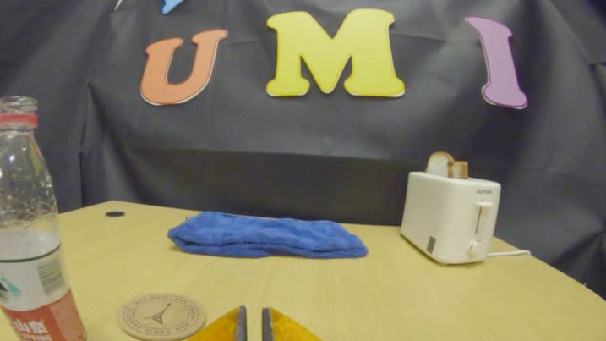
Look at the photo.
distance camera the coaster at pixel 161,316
20.8 centimetres
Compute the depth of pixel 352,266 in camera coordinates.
41.5 centimetres
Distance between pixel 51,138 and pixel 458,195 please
110.2 centimetres
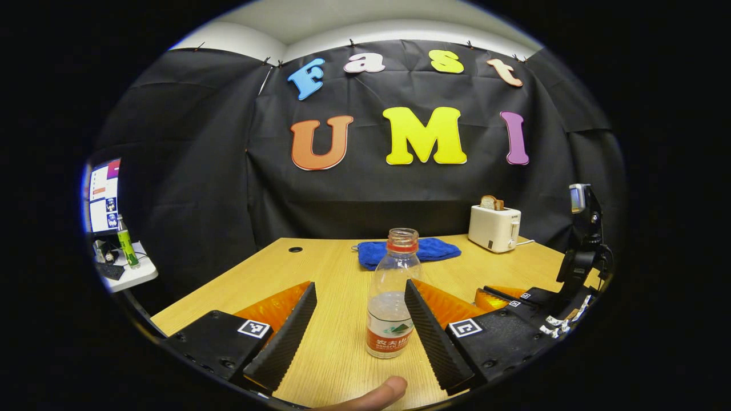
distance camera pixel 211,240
54.3 centimetres
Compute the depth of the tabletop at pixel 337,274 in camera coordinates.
43.5 centimetres
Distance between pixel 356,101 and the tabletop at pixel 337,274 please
79.2 centimetres
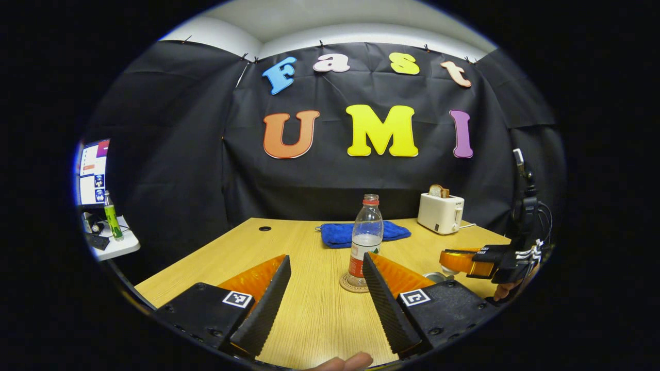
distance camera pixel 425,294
6.0 centimetres
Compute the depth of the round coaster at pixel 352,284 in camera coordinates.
27.4 centimetres
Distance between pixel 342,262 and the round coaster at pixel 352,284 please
10.8 centimetres
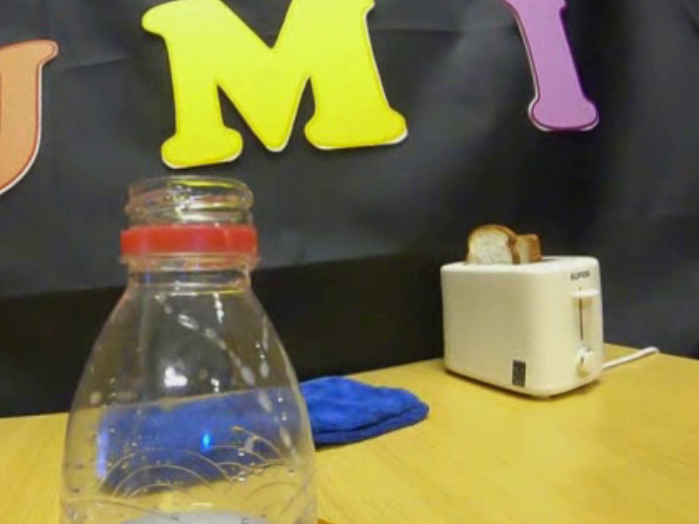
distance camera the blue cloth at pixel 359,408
49.9 centimetres
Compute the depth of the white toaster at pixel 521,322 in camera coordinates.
55.3 centimetres
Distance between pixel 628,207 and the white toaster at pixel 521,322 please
37.1 centimetres
